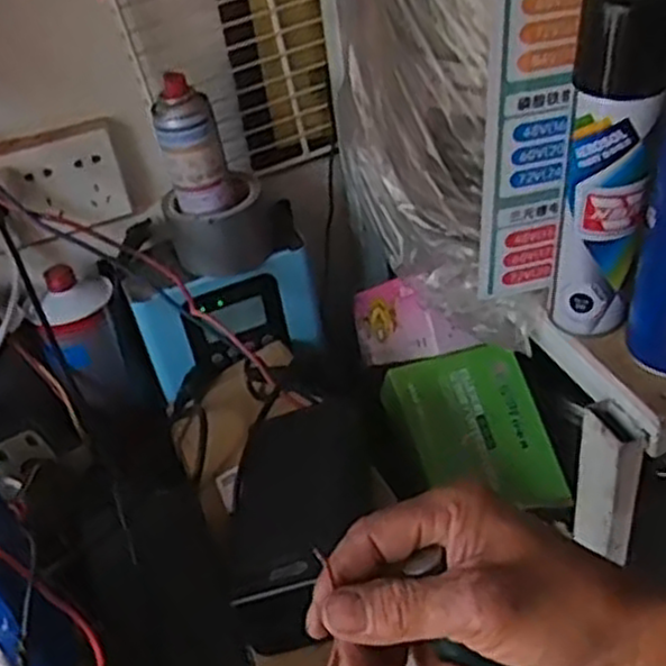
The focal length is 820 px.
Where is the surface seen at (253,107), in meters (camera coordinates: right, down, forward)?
(-0.077, -0.220, 0.838)

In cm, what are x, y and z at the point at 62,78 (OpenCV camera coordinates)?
(-23.6, -22.1, 75.5)

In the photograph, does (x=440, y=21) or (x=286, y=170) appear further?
(x=286, y=170)

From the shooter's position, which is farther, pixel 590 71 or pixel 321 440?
pixel 321 440

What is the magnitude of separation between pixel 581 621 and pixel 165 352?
0.572 meters

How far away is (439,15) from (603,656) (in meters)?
0.384

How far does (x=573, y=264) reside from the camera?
0.526 metres

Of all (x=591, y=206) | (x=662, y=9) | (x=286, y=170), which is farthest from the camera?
(x=286, y=170)

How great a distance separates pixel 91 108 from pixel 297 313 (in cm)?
26.9

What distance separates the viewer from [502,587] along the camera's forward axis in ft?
1.048

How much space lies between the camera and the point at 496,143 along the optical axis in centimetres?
51.3

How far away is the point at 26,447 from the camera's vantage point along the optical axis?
72.3 centimetres

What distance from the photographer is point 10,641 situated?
0.374m

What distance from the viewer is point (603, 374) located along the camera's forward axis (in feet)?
1.739

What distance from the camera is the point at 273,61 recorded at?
81.3 cm

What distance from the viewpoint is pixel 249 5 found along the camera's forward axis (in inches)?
30.88

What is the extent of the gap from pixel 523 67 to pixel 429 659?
33.5 cm

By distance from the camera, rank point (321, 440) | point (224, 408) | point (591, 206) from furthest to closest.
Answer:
point (224, 408) > point (321, 440) > point (591, 206)

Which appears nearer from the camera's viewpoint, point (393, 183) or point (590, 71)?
point (590, 71)

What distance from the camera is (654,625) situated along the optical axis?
32.4 cm

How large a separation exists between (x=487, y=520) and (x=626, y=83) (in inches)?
10.27

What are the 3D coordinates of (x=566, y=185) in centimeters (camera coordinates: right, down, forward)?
(14.2, -8.8, 50.5)
